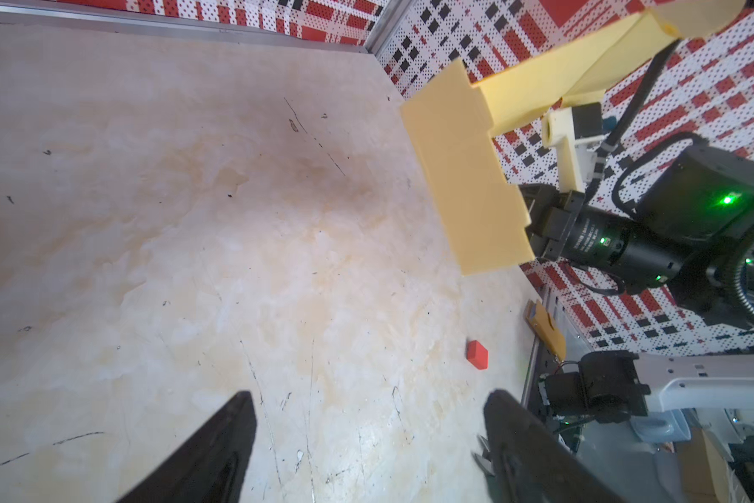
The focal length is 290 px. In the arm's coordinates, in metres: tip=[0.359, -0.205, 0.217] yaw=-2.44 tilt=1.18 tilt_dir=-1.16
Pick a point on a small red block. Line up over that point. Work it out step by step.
Small red block: at (477, 352)
Where the gripper would land: (228, 440)
Error right in the image ≈ 0.333 m
Error up in the image ≈ 0.117 m
Image right, in the arm's axes = (cos(yaw), sin(yaw)) = (cos(-2.44), sin(-2.44)) = (-0.764, -0.645)
Image up, in the arm's axes = (-sin(yaw), cos(yaw)) = (0.645, -0.764)
Move = error right * image right + error up * image up = 0.333 * (-0.764, -0.645) + 0.117 * (0.645, -0.764) = (-0.179, -0.304) m
New position = tip + move = (0.359, -0.205) + (-0.179, -0.304) = (0.180, -0.509) m
Distance to move = sqrt((-0.179)^2 + (-0.304)^2) = 0.353 m
Lined up to begin with (within 0.02 m)? 0.353 >= 0.02, so no
